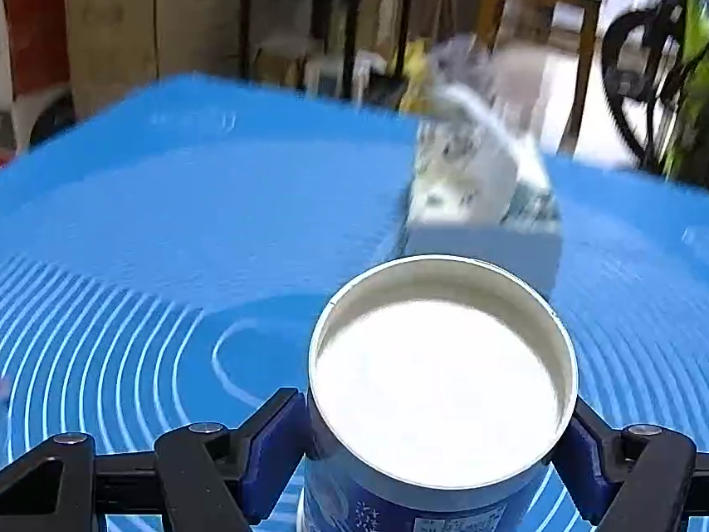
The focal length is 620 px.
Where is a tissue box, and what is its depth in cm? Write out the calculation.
Position in the image: (463, 184)
Edges: (410, 186), (559, 222)
Size in pixels = √((559 − 410)² + (222 − 186)²) = 153 px
Real size ≈ 9.0 cm
Distance from the camera = focal length × real size ÷ size in pixels = 620 × 9.0 ÷ 153 = 36.5 cm
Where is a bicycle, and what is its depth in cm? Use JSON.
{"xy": [689, 82], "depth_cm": 93.8}
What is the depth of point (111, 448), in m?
0.243
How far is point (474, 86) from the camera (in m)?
1.722
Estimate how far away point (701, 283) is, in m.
0.409
